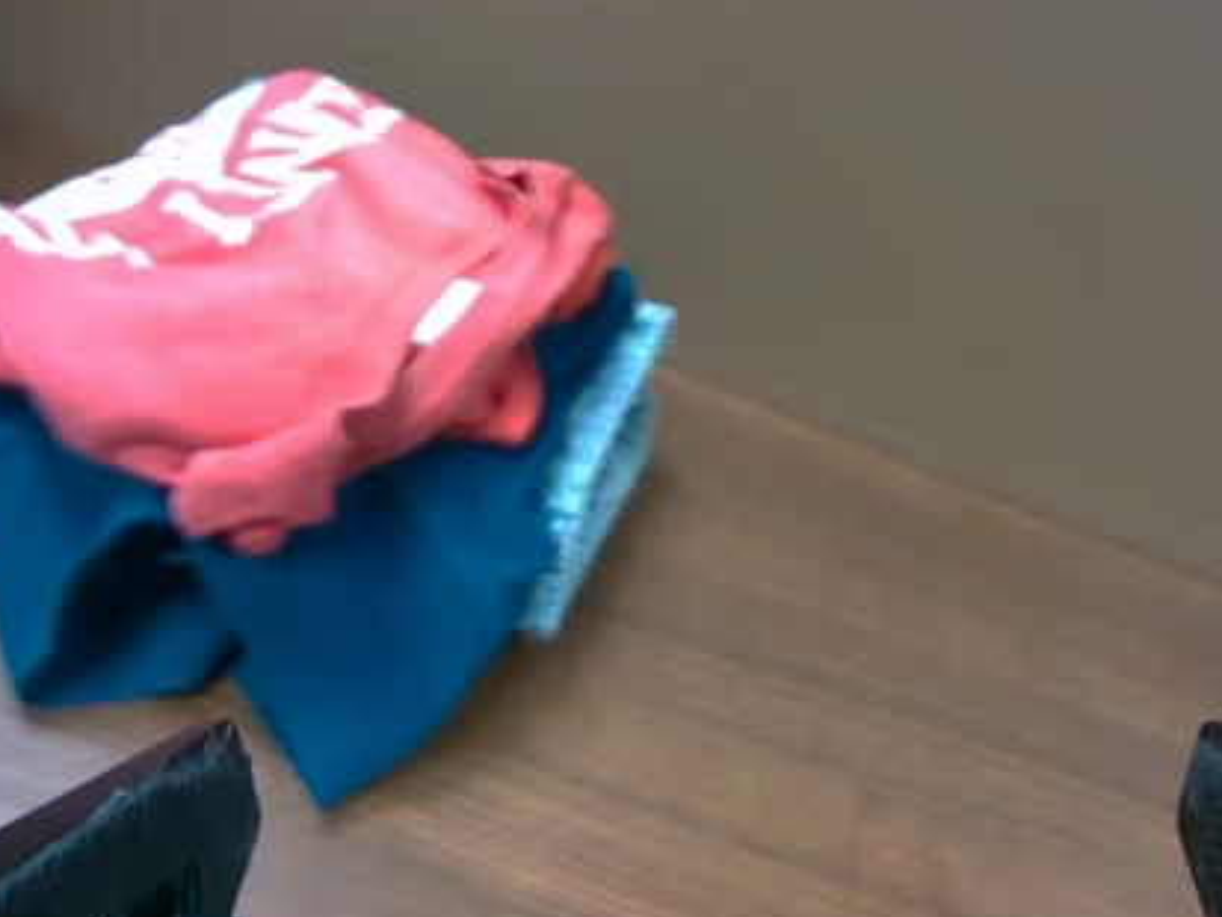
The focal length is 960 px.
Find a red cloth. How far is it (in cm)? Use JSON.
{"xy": [202, 294], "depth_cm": 30.7}
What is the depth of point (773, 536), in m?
0.53
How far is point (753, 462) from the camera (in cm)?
58.3
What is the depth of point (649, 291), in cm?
61.8
